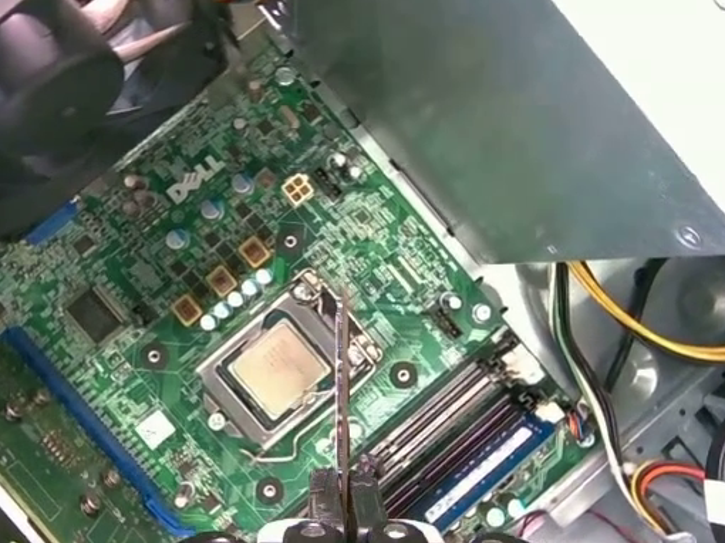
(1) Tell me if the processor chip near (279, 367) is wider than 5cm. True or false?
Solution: False.
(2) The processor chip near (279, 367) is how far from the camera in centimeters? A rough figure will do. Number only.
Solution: 23
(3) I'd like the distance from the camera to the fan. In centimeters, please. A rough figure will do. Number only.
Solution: 12
